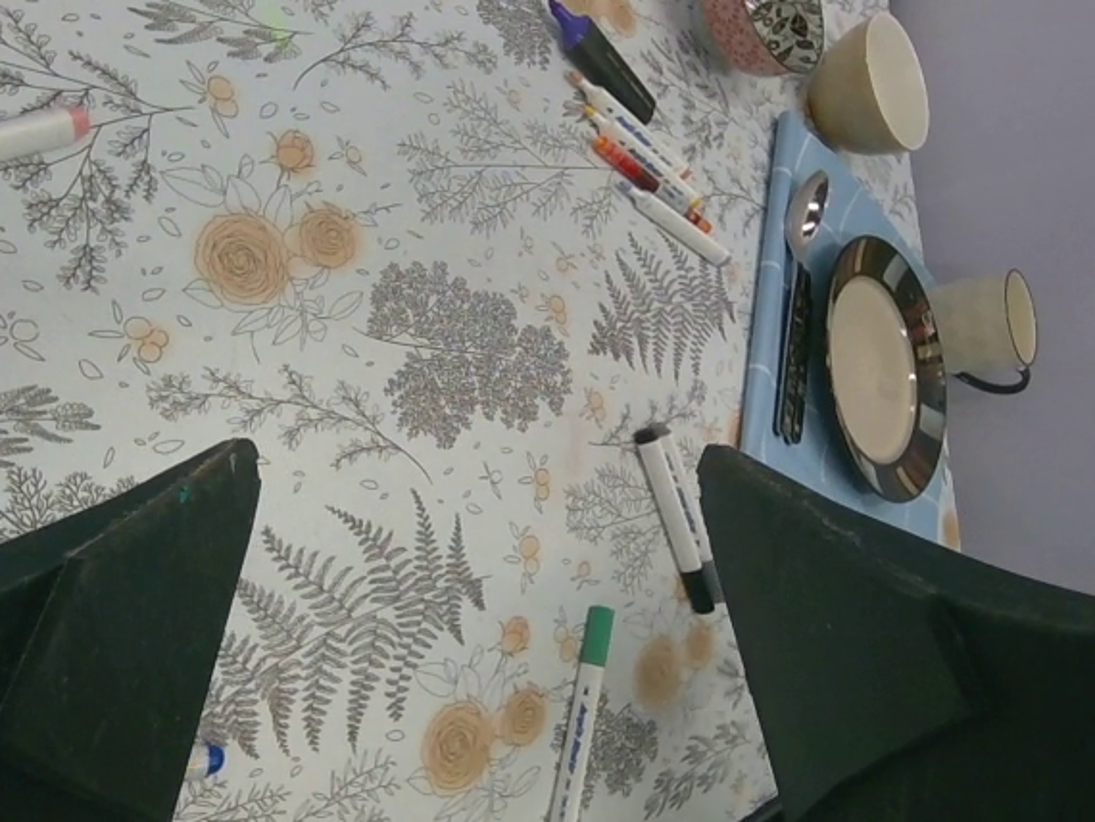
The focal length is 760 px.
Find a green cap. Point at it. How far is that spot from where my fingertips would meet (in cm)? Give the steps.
Where the fingertips would meet: pixel (477, 459), depth: about 14.9 cm
Green cap: pixel (596, 648), depth: about 39.8 cm
Ahead = object depth - fingertip depth = 39.8 - 14.9 = 24.9 cm
Right of the fingertips: about 6.1 cm
Down from the fingertips: about 13.0 cm
Total distance = sqrt(ahead^2 + right^2 + down^2) = sqrt(24.9^2 + 6.1^2 + 13.0^2) = 28.7 cm
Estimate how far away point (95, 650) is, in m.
0.09
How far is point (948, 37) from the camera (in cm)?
80.1
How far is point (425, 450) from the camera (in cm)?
35.3
